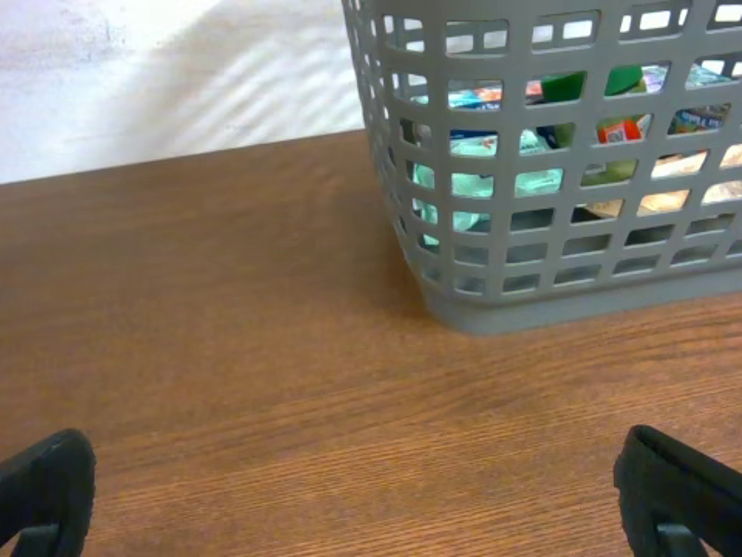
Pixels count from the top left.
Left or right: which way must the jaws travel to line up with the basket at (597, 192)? The basket at (597, 192)? right.
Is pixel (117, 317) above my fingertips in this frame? Yes.
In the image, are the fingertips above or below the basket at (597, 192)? The fingertips appear below the basket at (597, 192) in the image.
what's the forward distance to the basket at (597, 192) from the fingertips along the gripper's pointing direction About 7.0 in.
